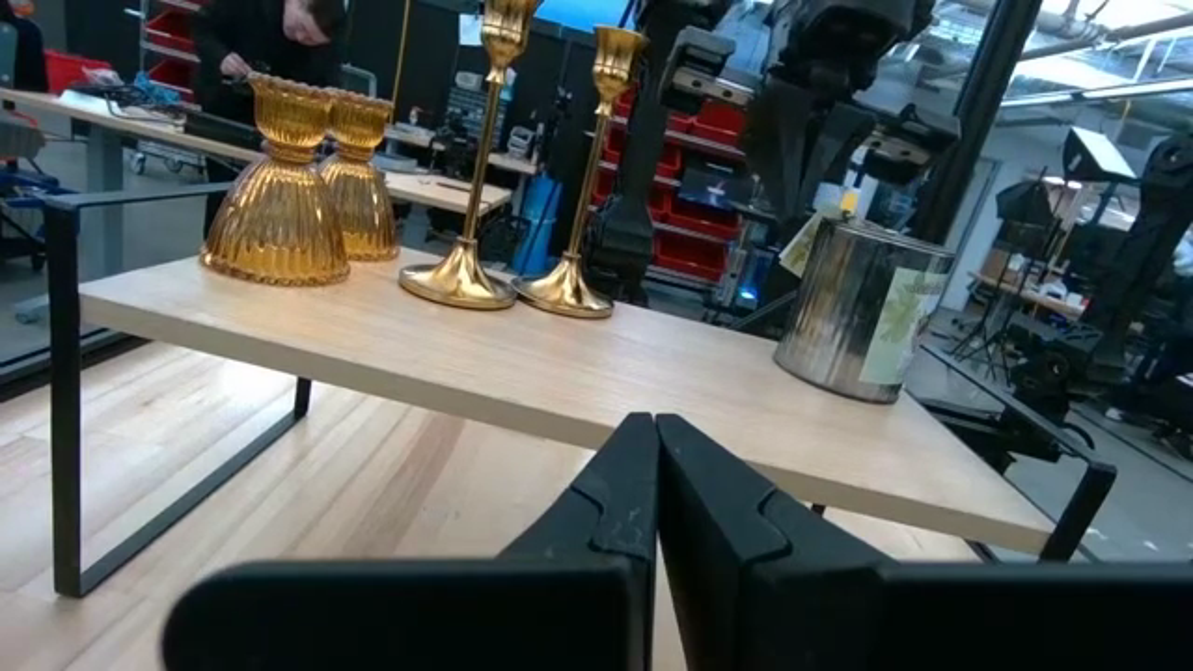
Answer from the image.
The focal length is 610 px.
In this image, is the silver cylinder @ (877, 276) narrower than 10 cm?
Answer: yes
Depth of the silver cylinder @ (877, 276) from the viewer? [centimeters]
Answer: Close to 32.4 cm.
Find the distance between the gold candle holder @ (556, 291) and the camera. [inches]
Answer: Depth: 14.4 in.
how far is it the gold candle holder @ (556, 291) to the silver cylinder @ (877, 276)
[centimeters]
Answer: About 18.1 cm apart.
